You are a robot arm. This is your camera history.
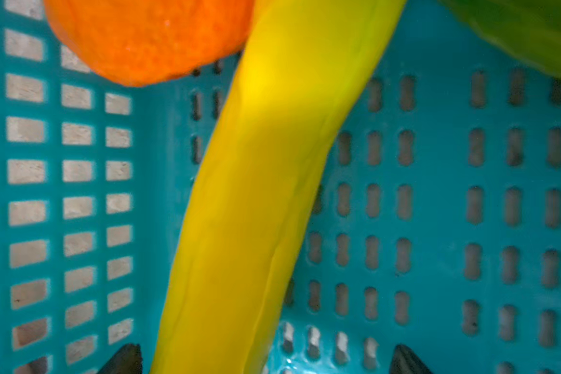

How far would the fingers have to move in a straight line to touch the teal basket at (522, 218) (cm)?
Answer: ~8.3 centimetres
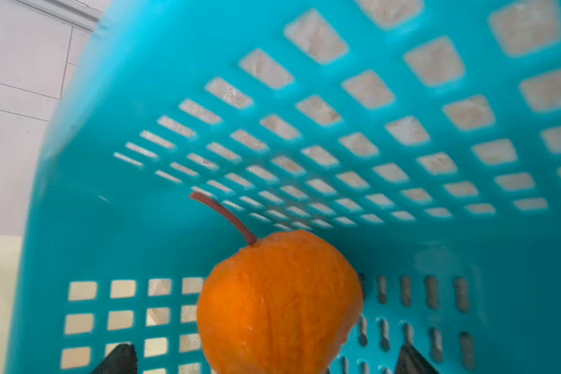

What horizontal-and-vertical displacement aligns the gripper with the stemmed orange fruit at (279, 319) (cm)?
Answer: right: 0.5 centimetres, then up: 0.4 centimetres
